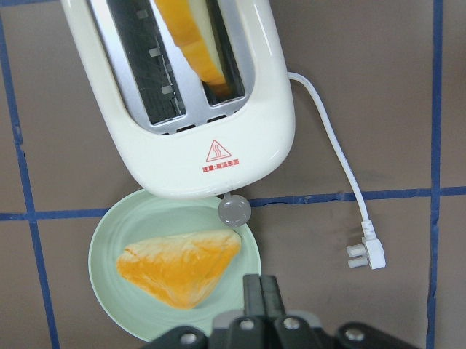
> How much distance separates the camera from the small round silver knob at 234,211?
~24.7 cm
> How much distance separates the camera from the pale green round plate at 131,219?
~39.5 cm
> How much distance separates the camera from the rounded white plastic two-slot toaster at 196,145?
~22.5 cm
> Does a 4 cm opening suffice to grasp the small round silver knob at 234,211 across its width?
yes
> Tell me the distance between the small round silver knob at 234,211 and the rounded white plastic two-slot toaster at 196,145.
~5.7 cm
